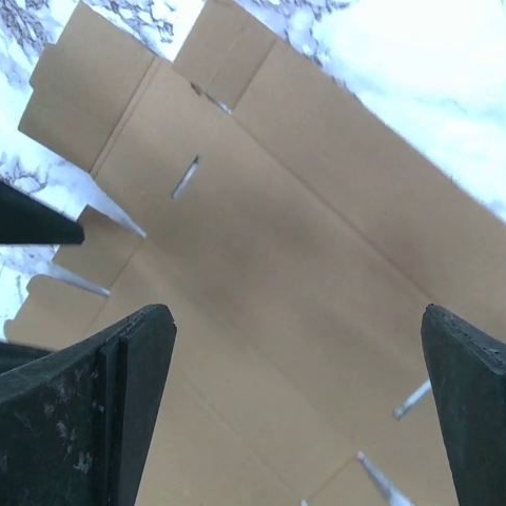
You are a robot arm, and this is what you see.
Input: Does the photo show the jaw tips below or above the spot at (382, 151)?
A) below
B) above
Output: A) below
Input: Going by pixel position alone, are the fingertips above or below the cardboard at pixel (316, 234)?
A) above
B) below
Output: B) below
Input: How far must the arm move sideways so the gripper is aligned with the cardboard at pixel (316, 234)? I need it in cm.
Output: 0.8cm right.
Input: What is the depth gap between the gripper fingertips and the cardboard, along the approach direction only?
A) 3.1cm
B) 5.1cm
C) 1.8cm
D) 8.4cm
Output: D) 8.4cm
